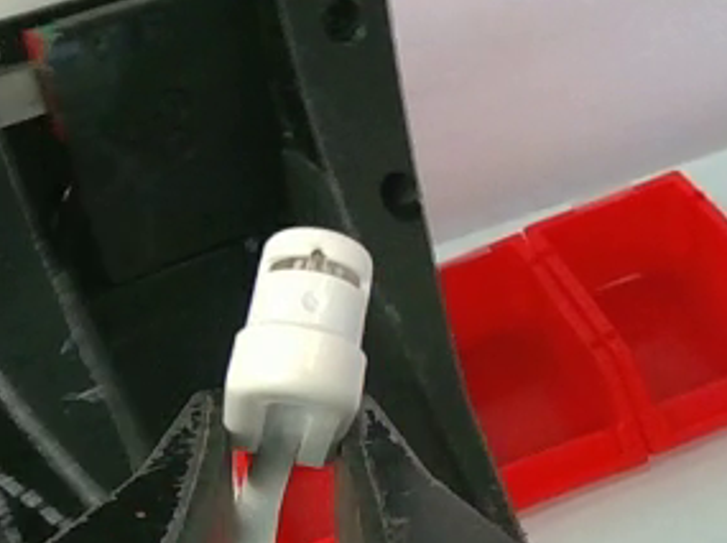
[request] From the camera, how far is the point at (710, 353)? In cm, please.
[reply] About 69.1 centimeters from the camera.
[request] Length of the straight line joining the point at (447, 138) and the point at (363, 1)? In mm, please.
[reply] I'd say 678 millimeters.
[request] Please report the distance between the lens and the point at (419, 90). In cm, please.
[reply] Approximately 80.8 centimeters.
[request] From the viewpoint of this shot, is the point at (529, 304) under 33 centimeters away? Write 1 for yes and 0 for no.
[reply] 0
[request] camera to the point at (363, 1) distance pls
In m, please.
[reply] The camera is 0.171 meters from the point at (363, 1).
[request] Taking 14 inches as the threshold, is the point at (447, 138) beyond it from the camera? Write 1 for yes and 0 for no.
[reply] 1
